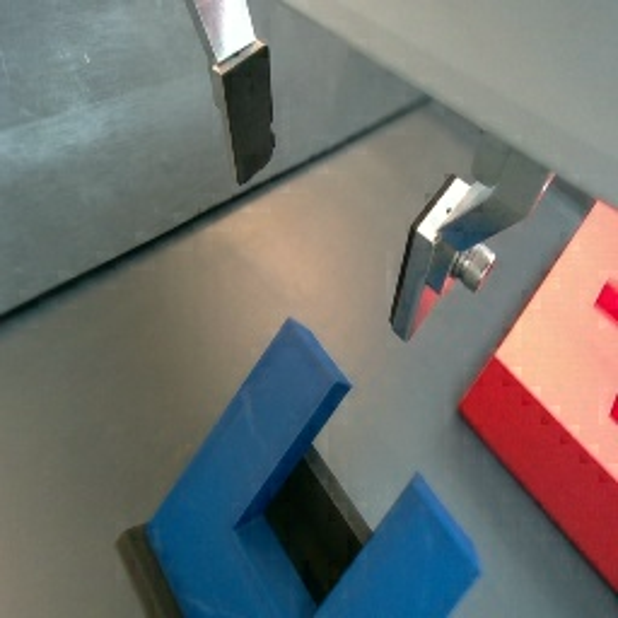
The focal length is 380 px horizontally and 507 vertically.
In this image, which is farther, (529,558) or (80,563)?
(529,558)

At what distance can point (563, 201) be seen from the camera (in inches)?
17.17

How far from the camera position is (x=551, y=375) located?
8.97 inches

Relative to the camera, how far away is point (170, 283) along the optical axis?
27.8cm

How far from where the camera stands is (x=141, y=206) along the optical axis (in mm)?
282

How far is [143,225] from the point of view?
0.28 m

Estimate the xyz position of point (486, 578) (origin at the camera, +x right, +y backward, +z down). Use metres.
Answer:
(0.106, -0.215, 0.117)

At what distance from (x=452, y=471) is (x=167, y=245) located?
0.24m

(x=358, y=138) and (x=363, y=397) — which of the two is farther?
(x=358, y=138)

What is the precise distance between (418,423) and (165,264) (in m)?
0.20

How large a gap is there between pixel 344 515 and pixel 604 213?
1.084ft

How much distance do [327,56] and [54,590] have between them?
39.5 centimetres

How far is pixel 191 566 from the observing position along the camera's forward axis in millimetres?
158

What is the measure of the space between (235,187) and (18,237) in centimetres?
16.0

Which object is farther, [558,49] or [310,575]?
[310,575]

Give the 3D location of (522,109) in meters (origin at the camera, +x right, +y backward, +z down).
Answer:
(0.036, -0.060, -0.024)

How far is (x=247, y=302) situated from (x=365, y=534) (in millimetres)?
155

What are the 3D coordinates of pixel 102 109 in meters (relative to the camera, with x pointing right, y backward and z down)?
(-0.143, -0.268, -0.107)

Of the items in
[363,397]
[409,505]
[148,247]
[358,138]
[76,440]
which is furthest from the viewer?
[358,138]

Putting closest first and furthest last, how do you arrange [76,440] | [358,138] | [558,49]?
[558,49] → [76,440] → [358,138]

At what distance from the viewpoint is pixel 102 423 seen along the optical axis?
0.22m

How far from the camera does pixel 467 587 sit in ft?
0.41

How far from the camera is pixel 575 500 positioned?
0.723ft
